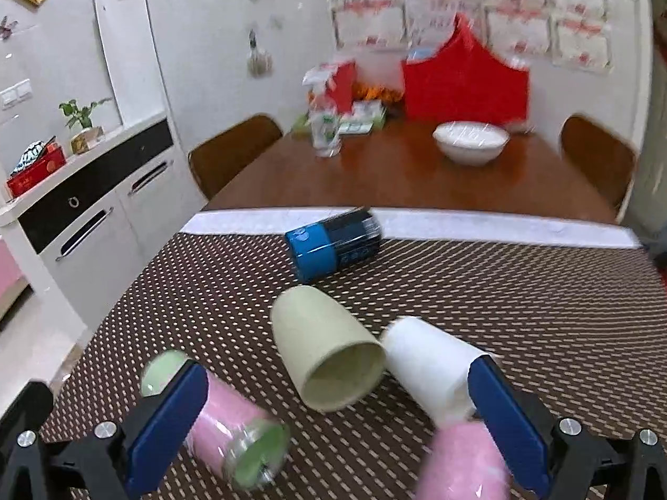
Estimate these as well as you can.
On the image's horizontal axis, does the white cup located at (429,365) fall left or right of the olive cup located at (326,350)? right
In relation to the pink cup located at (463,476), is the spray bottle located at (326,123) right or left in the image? left
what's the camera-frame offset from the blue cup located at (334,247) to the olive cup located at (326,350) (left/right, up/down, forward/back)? left by 0.004 m, then down by 0.087 m, then back by 0.151 m
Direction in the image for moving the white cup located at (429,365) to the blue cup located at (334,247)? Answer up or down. up
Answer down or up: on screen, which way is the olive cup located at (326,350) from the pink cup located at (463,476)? up
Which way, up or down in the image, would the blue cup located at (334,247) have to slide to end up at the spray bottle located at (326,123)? up
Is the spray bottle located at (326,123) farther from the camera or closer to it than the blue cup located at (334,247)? farther
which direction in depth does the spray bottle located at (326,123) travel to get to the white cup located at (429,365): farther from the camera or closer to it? closer
